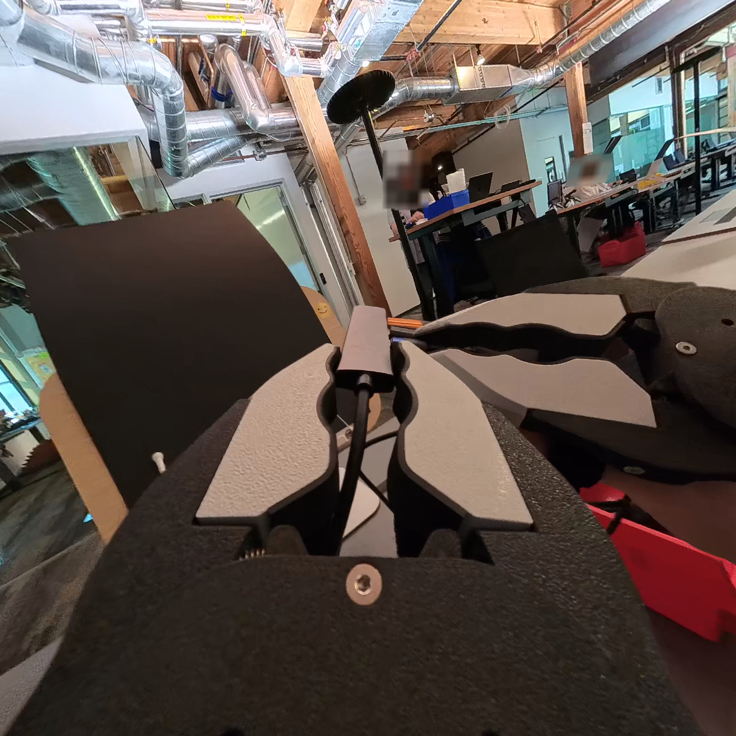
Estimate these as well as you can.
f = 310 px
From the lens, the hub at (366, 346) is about 5 inches away.
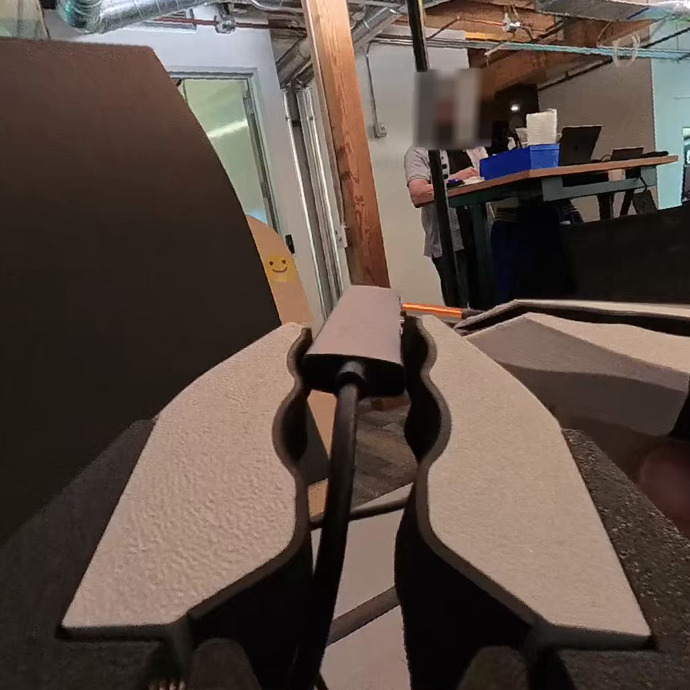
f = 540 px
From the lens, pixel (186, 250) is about 16 inches away.
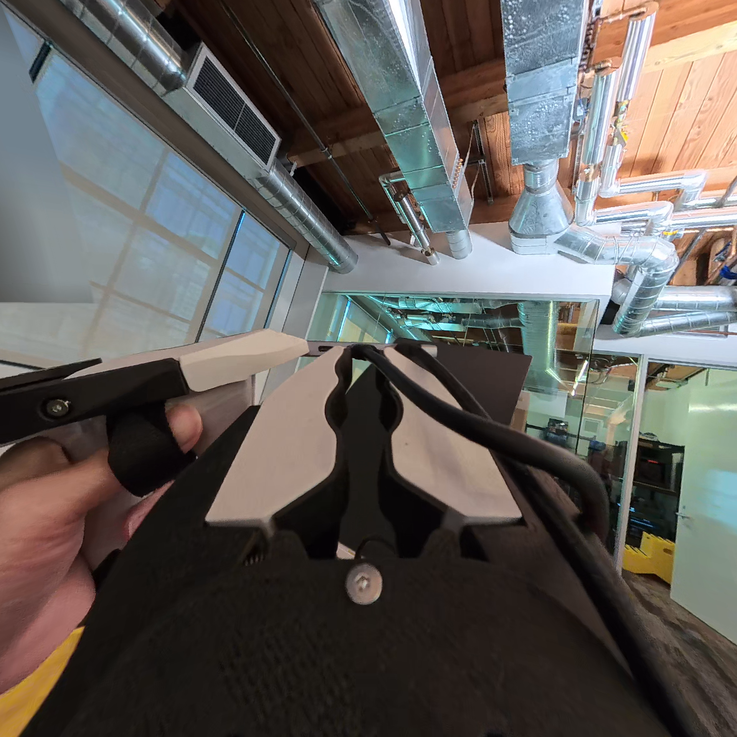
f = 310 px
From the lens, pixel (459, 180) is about 91 inches away.
